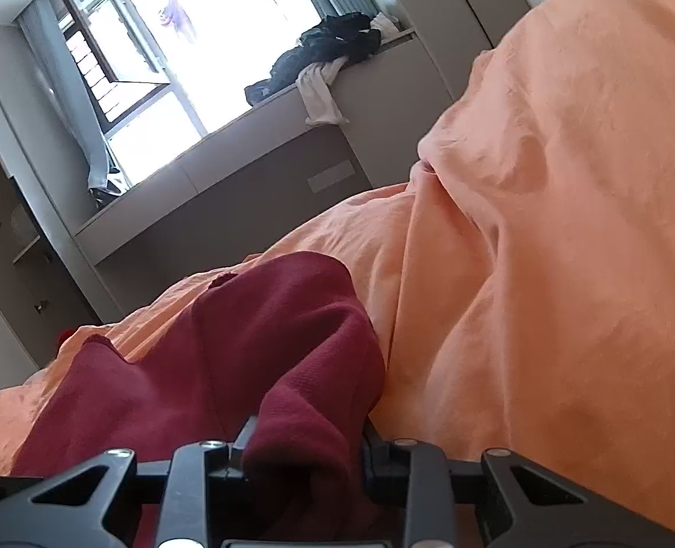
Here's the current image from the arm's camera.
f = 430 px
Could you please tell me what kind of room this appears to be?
It appears to be a bedroom.
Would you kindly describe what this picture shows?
A black gripper is at a piece of dark red fabric lying on orange bedding, with a bright window and a ledge holding some clothes in the background.
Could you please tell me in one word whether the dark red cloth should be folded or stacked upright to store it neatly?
Folded
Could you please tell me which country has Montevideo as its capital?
Uruguay
In this picture, how far from the camera is the spot at pixel <103, 295>? No need to be exact.
1.9 m.
Say the depth of the hanging white cloth at <320, 92>. No need to be exact.
1.6 m.
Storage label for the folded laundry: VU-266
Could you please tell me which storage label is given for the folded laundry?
The storage label for the folded laundry is VU-266.
